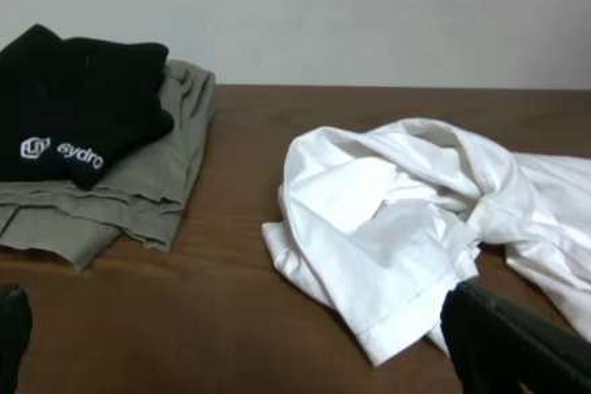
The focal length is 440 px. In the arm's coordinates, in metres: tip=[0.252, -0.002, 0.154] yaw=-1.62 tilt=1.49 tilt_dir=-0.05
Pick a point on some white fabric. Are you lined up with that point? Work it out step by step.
White fabric: pixel (409, 190)
Where the gripper would land if it went straight down: below the picture
Gap right in the picture ≈ 0.138 m
Gap up in the picture ≈ 0.221 m
Picture right, in the arm's axes = (cos(yaw), sin(yaw)) = (cos(-1.62), sin(-1.62)) = (-0.049, -0.999)
Picture up, in the arm's axes = (-sin(yaw), cos(yaw)) = (0.999, -0.049)
Move = gap right * picture right + gap up * picture up = 0.138 * (-0.049, -0.999) + 0.221 * (0.999, -0.049) = (0.214, -0.149) m
Target = tip + move = (0.252, -0.002) + (0.214, -0.149) = (0.466, -0.151) m
Distance to move = sqrt(0.214^2 + (-0.149)^2) = 0.261 m
Lined up (within 0.02 m)? 0.261 >= 0.02, so no
